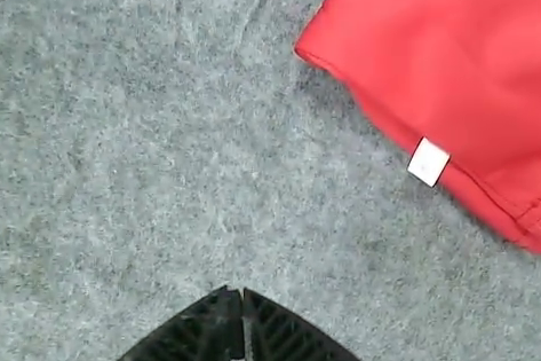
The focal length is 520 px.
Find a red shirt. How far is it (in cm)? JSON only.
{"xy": [514, 64], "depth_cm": 20.4}
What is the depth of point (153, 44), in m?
0.200
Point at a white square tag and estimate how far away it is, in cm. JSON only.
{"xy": [427, 164], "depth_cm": 21.6}
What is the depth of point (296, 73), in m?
0.215
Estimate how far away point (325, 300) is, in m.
0.231
